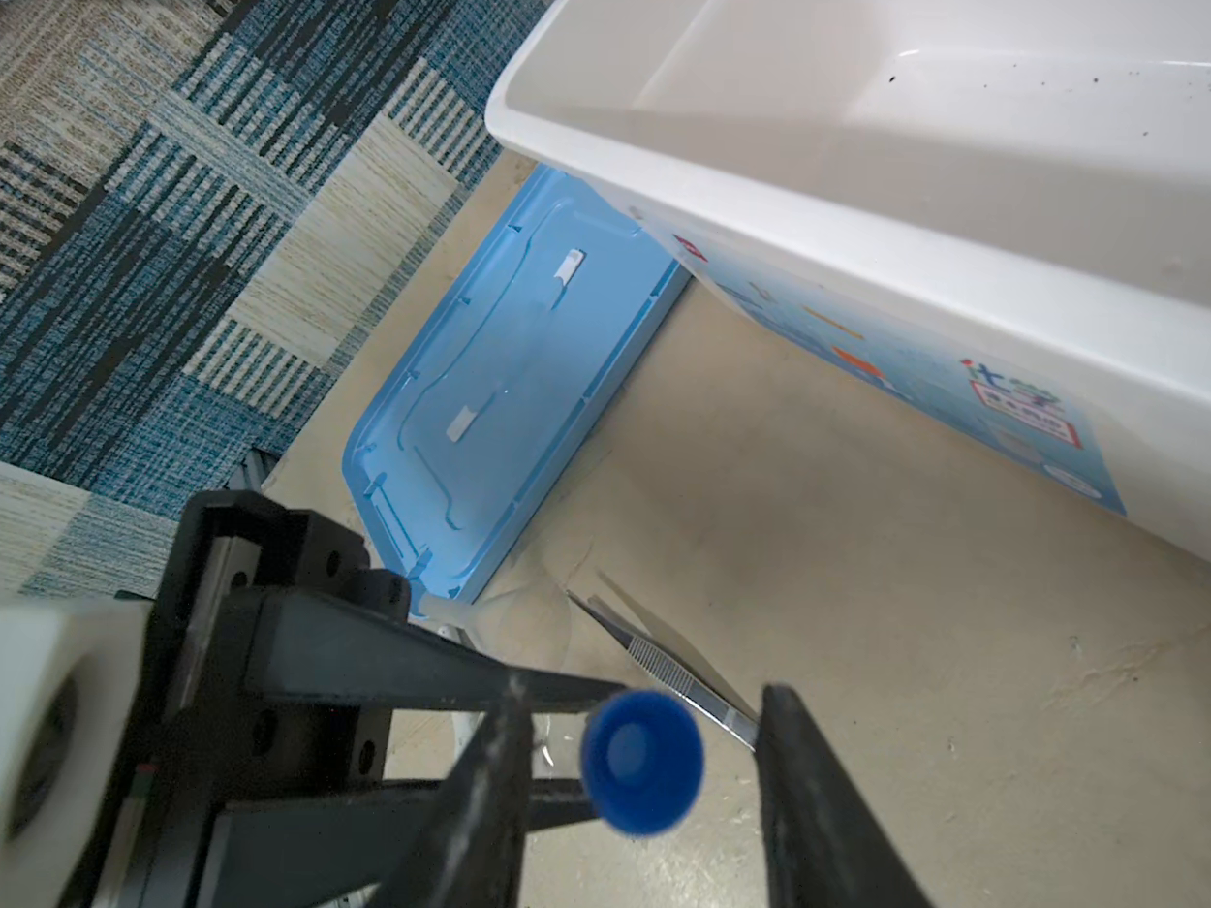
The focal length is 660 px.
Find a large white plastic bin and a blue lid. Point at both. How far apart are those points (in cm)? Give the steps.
Large white plastic bin: pixel (1085, 94), depth ≈ 31.0 cm
Blue lid: pixel (639, 752), depth ≈ 9.2 cm
Offset across the image ≈ 26.9 cm
Depth offset = 31.0 - 9.2 = 21.8 cm
Total distance = √(offset across the image² + depth offset²) = √(26.9² + 21.8²) = 34.6 cm
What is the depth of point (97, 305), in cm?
61.2
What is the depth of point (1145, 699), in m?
0.21
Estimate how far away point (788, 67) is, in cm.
36.5
